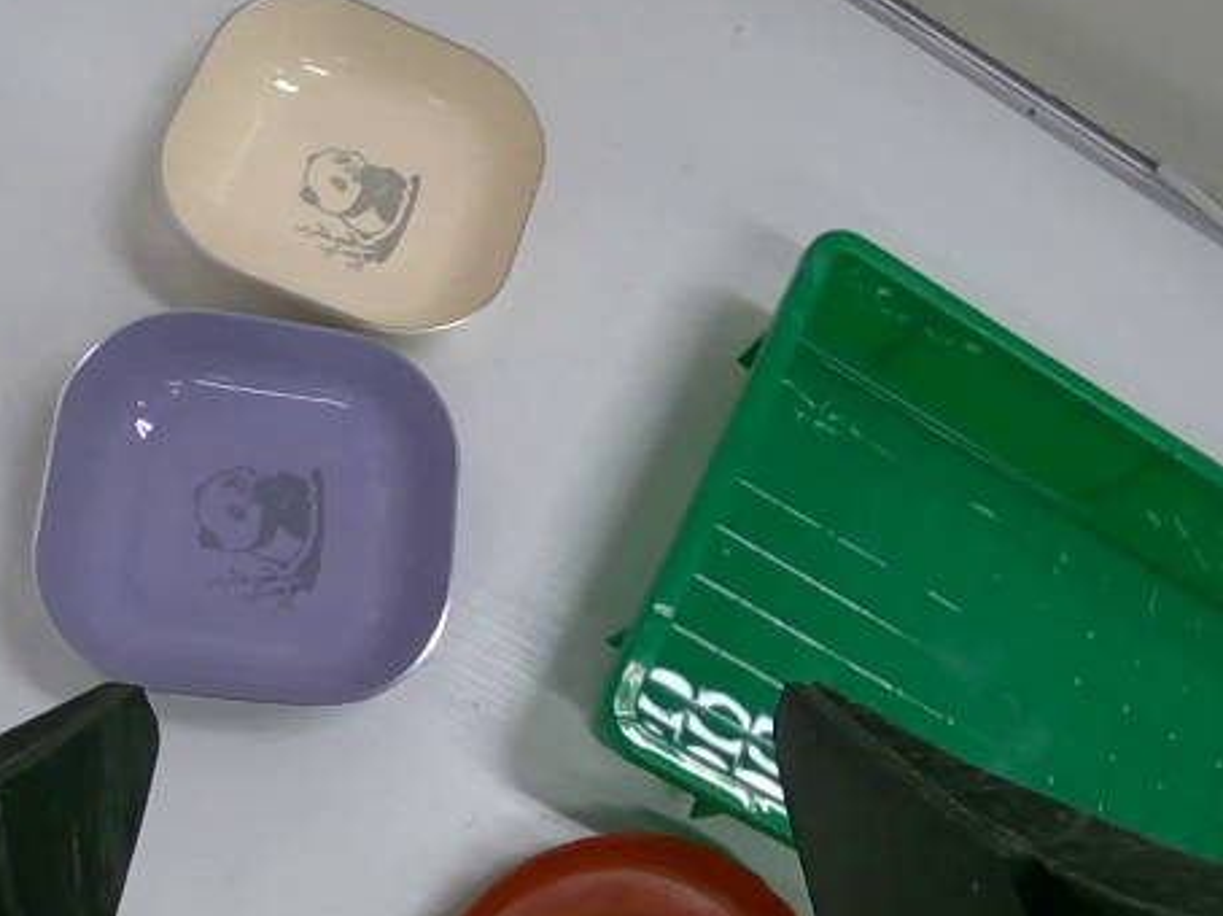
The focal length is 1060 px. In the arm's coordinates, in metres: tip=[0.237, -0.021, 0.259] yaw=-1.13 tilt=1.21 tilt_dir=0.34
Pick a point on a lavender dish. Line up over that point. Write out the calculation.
Lavender dish: at (246, 505)
Where the gripper would land: (306, 838)
Gap right in the image ≈ -0.029 m
Gap up in the image ≈ 0.124 m
Image right, in the arm's axes = (cos(yaw), sin(yaw)) = (cos(-1.13), sin(-1.13)) = (0.427, -0.904)
Image up, in the arm's axes = (-sin(yaw), cos(yaw)) = (0.904, 0.427)
Move = gap right · image right + gap up · image up = -0.029 · (0.427, -0.904) + 0.124 · (0.904, 0.427) = (0.100, 0.079) m
Target = tip + move = (0.237, -0.021) + (0.100, 0.079) = (0.337, 0.058) m
Distance to move = √(0.100² + 0.079²) = 0.127 m
Lined up already (within 0.02 m)? 0.127 ≥ 0.02, so no
